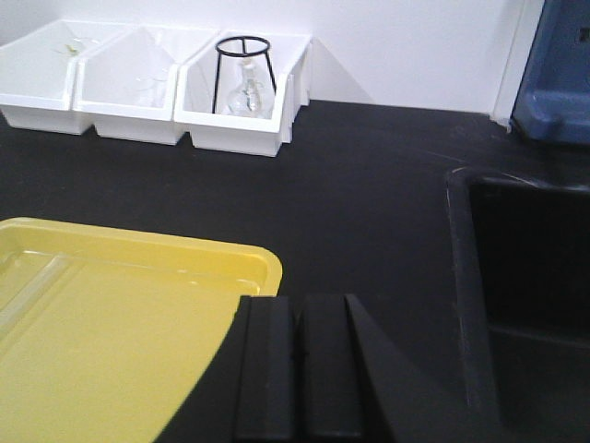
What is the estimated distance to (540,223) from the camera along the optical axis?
622mm

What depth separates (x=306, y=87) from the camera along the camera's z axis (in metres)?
0.786

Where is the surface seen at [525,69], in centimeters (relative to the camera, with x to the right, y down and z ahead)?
(35.3, -20.6, 69.6)

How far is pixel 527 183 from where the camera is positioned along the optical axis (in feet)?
1.941

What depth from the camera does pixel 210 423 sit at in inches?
2.80

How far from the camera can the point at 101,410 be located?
355 mm

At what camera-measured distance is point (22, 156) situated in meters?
0.661

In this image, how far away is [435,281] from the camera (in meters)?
0.449

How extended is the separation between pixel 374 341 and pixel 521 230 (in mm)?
605

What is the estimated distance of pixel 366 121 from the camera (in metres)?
0.713

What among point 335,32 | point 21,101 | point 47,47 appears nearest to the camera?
point 21,101

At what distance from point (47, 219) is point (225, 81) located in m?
0.315

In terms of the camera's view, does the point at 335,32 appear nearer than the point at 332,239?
No

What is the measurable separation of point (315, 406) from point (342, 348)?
0.057 feet

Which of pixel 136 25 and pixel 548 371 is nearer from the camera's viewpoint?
pixel 548 371

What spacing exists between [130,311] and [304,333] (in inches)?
14.58

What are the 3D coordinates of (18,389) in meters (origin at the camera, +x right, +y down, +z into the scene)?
(-0.221, 0.149, 0.370)

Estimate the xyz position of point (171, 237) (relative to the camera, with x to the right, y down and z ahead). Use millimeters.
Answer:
(-124, 33, 468)

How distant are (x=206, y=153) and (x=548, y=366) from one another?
1.768 ft

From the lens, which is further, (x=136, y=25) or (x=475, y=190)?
(x=136, y=25)

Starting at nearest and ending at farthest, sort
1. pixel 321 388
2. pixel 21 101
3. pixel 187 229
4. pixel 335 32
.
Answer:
pixel 321 388, pixel 187 229, pixel 21 101, pixel 335 32

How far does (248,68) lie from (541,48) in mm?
432

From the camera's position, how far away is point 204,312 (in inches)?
16.75
